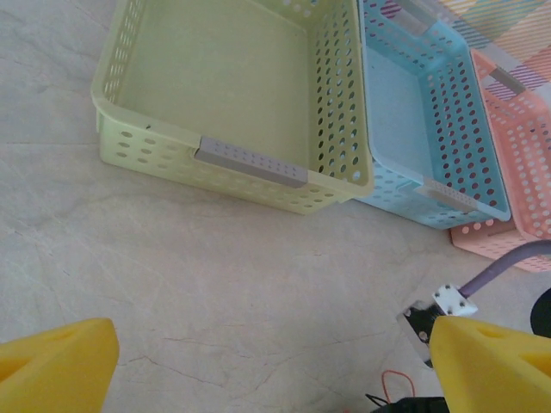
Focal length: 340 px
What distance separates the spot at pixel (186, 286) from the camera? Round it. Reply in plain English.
Close to 0.26 m.
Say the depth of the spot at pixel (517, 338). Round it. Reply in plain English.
About 0.08 m.
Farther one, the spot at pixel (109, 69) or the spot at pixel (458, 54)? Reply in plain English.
The spot at pixel (458, 54), it's more distant.
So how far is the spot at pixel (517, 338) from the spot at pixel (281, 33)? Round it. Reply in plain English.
They're about 0.42 m apart.
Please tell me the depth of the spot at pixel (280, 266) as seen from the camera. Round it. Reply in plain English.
Depth: 0.30 m.
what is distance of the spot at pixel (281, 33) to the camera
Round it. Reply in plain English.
0.41 m or so.
